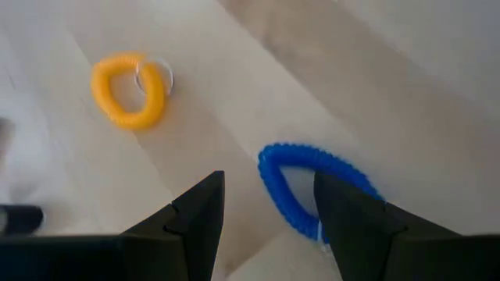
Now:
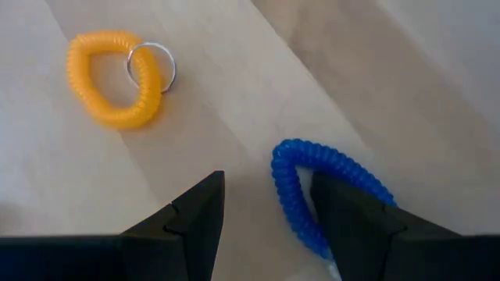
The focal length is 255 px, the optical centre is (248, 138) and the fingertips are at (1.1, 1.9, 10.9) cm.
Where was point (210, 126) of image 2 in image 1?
[208, 123]
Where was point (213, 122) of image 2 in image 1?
[210, 120]
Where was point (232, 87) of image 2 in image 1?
[223, 90]
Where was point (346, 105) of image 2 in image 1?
[326, 100]
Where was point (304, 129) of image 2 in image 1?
[291, 127]
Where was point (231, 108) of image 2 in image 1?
[224, 108]
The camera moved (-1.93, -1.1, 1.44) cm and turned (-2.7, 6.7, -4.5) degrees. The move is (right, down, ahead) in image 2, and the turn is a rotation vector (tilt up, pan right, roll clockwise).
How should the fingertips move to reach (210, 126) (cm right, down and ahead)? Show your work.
Same point in image 1: (208, 123)
Lens distortion: small
Without the rotation = (208, 123) rotated by (2.7, -6.7, 4.5) degrees = (178, 106)
Parallax in x = 178 - 210 = -32 px
Pixels from centre = 178 - 248 = -70 px
Depth = (focal length * move right - pixels from centre * move ahead) / parallax = (255 * (-1.93) - (-70) * 1.44) / (-32) = (-492.15 - (-100.8)) / (-32) = -391.35 / (-32) = 12.2 cm
Right of the camera = (x - centre x) * depth / focal length = (210 - 248) * 12.2 / 255 = -1.8 cm
Down from the camera = (y - centre y) * depth / focal length = (126 - 138) * 12.2 / 255 = -0.6 cm
From the fingertips = (right, down, depth) - fingertips = (-1.8, -0.6, 12.2) - (1.1, 1.9, 10.9) = (-2.9, -2.5, 1.3) cm
Would the fingertips close on that exact spot? no
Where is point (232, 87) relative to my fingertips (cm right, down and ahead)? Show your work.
Same point in image 1: (223, 90)
Lens distortion: small
Without the rotation = (223, 90) rotated by (2.7, -6.7, 4.5) degrees = (196, 73)
Parallax in x = 196 - 232 = -36 px
Pixels from centre = 196 - 248 = -52 px
Depth = (focal length * move right - pixels from centre * move ahead) / parallax = (255 * (-1.93) - (-52) * 1.44) / (-36) = (-492.15 - (-74.88)) / (-36) = -417.27 / (-36) = 11.6 cm
Right of the camera = (x - centre x) * depth / focal length = (232 - 248) * 11.6 / 255 = -0.7 cm
Down from the camera = (y - centre y) * depth / focal length = (87 - 138) * 11.6 / 255 = -2.3 cm
From the fingertips = (right, down, depth) - fingertips = (-0.7, -2.3, 11.6) - (1.1, 1.9, 10.9) = (-1.8, -4.2, 0.7) cm
Would the fingertips close on that exact spot? no
